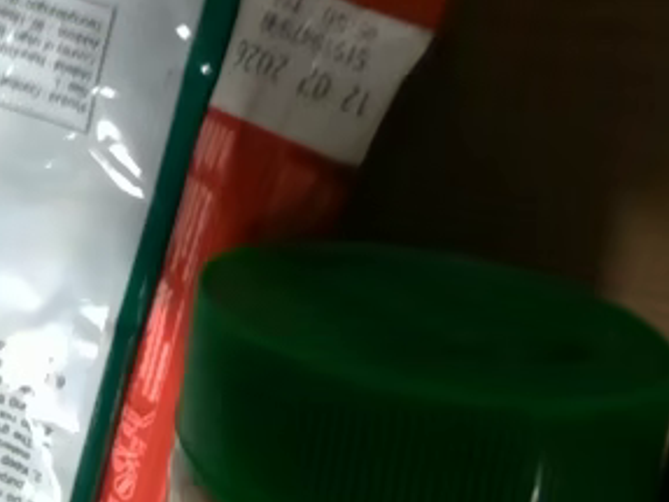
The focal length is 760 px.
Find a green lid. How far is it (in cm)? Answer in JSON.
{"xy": [427, 398], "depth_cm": 8.0}
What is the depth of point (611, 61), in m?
0.129
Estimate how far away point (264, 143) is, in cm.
12.8
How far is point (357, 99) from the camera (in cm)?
12.5
